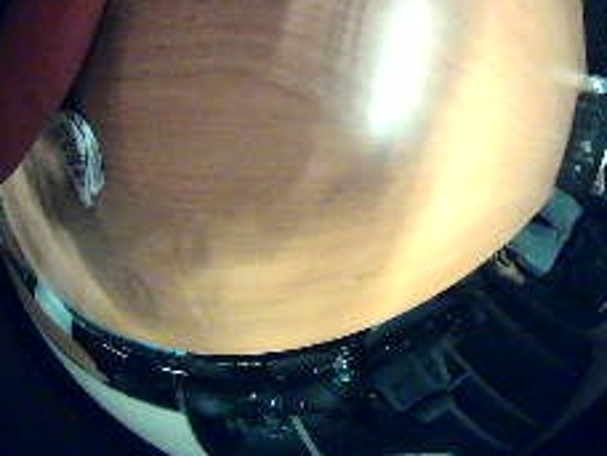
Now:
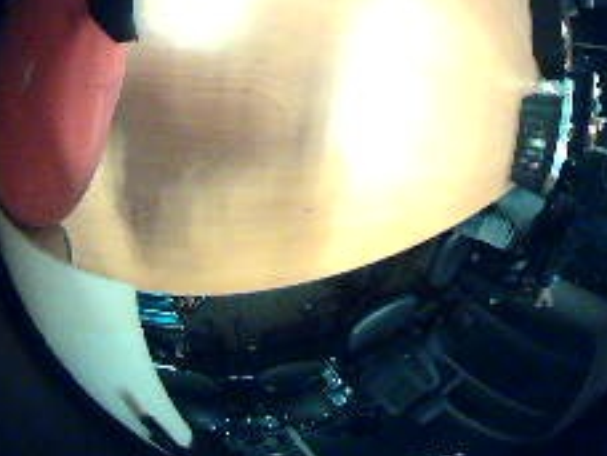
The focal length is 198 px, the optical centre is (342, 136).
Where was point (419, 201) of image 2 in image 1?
[488, 229]
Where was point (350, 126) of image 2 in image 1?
[445, 145]
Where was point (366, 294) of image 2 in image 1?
hidden
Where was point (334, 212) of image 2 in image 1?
[397, 270]
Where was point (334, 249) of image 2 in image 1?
[385, 305]
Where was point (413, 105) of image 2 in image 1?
[513, 107]
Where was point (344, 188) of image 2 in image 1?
[418, 238]
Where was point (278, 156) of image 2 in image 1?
[318, 213]
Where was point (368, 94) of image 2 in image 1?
[474, 88]
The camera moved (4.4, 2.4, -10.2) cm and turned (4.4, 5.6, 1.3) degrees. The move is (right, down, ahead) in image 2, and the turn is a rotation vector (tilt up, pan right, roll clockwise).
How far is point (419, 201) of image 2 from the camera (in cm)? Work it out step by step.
Match in image 1: (488, 229)
Lens distortion: too large to triangulate
Depth ≈ 31.9 cm
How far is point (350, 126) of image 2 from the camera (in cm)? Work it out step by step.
Match in image 1: (445, 145)
Lens distortion: too large to triangulate
Depth ≈ 22.0 cm
